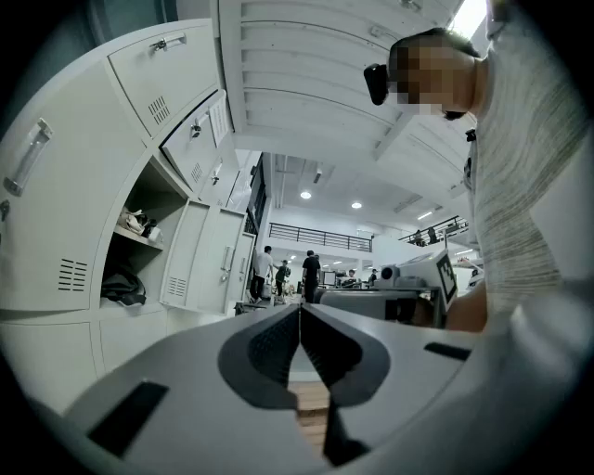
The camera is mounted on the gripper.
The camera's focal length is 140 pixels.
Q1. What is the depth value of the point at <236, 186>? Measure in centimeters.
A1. It's 101 centimeters away.

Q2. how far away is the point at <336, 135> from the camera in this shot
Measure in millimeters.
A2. 1560 millimeters, roughly.

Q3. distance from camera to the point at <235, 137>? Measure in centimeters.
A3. 144 centimeters, roughly.

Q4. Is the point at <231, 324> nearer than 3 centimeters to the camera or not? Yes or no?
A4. No

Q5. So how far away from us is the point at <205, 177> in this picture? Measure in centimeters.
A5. Approximately 56 centimeters.

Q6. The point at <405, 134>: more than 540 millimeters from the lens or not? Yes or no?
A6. Yes

